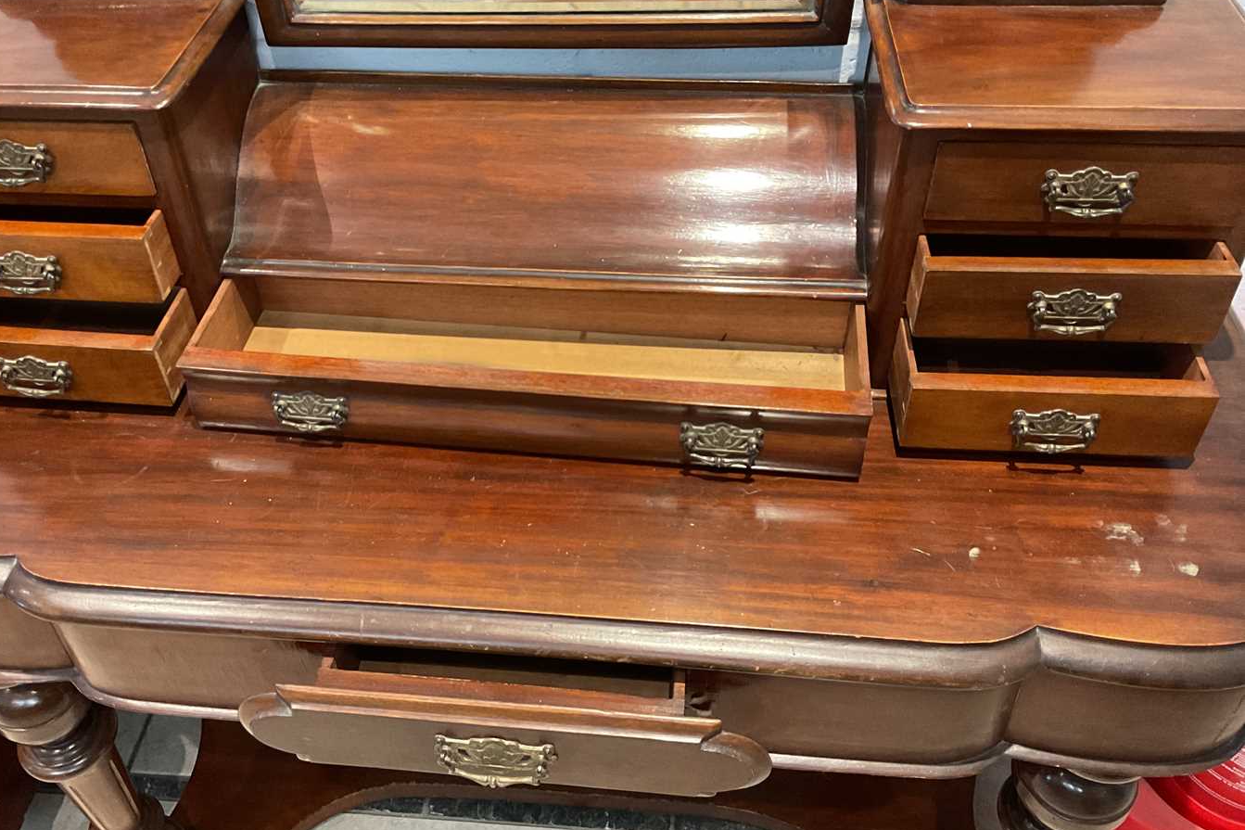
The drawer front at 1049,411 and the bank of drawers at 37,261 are eighty-one centimetres apart.
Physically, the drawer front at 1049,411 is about twenty-four centimetres in length.
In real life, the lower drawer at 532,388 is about fifty-five centimetres long.
